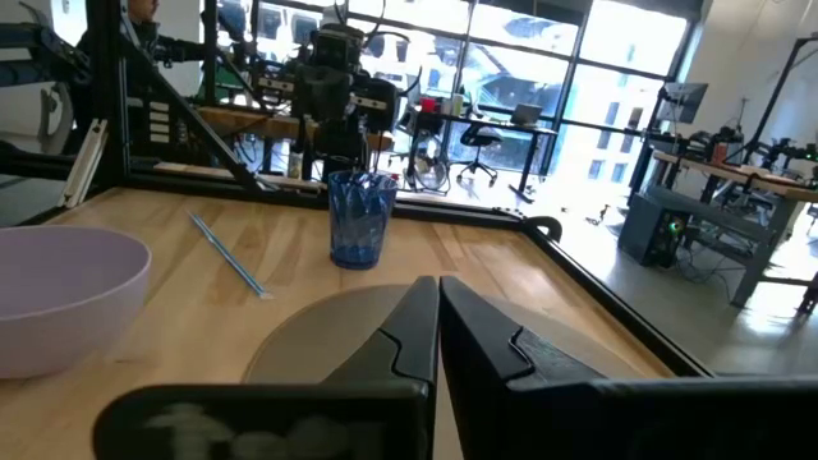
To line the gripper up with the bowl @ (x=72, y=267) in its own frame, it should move 30.2 cm to the left and 10.3 cm down.
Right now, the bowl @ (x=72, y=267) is 39.0 cm from the gripper tips.
